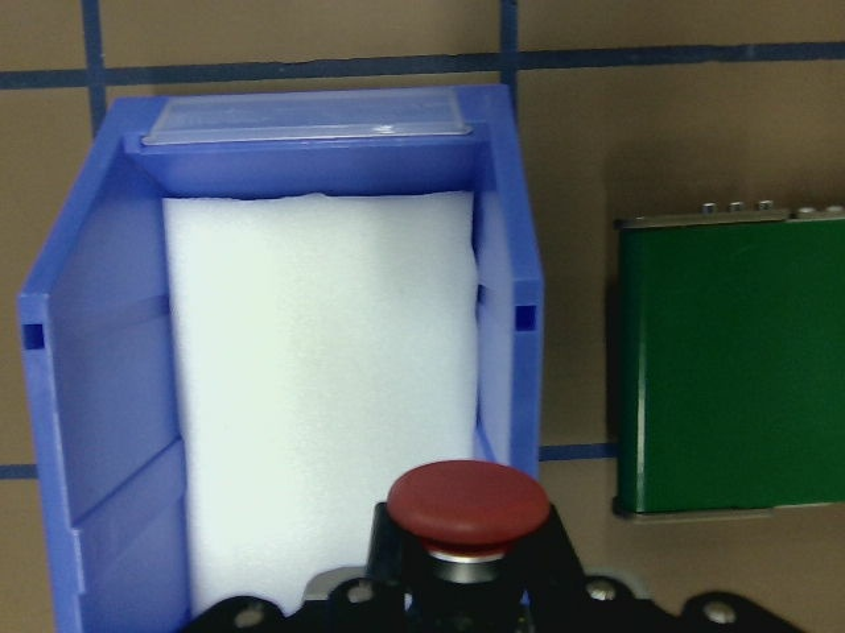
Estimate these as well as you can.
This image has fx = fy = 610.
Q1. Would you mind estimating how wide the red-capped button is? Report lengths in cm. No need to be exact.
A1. Approximately 4 cm.

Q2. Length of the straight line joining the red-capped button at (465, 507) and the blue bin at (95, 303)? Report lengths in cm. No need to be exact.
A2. Approximately 21 cm.

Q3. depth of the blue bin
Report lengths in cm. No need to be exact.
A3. Approximately 27 cm.

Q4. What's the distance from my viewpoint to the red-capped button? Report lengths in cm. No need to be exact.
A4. Approximately 13 cm.

